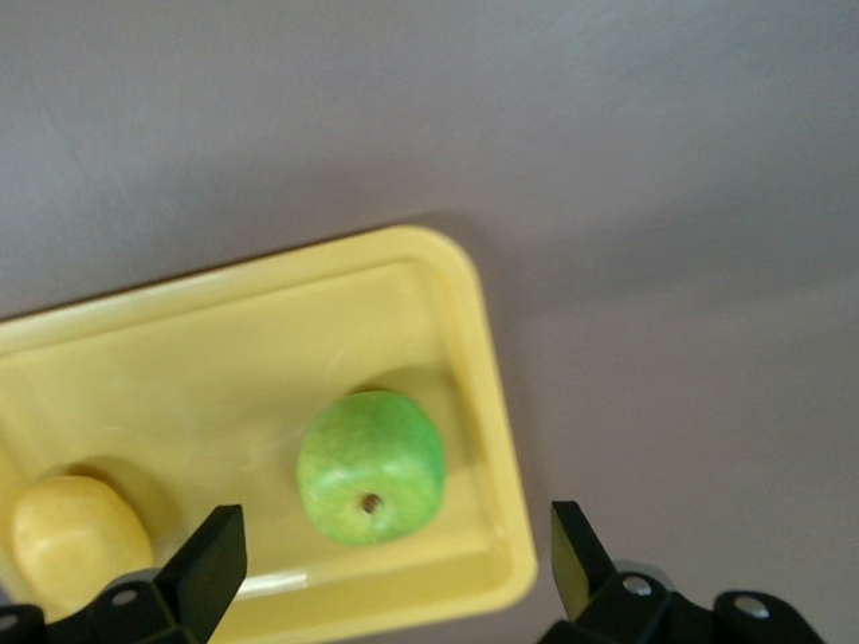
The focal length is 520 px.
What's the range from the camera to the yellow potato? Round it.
Around 0.30 m.
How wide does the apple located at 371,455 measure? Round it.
Around 0.08 m.
